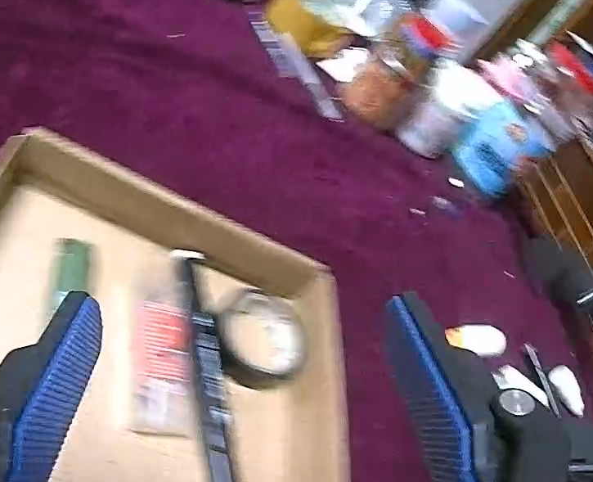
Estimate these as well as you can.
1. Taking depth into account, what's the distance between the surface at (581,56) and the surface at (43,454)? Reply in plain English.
Looks like 156.5 cm.
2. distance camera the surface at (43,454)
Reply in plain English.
Its depth is about 7.5 cm.
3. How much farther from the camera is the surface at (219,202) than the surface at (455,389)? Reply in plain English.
Roughly 26.5 cm farther from the camera.
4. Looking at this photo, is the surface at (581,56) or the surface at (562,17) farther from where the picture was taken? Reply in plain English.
Looks like the surface at (562,17).
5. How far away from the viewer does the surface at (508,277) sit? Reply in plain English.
Its depth is about 58.2 cm.
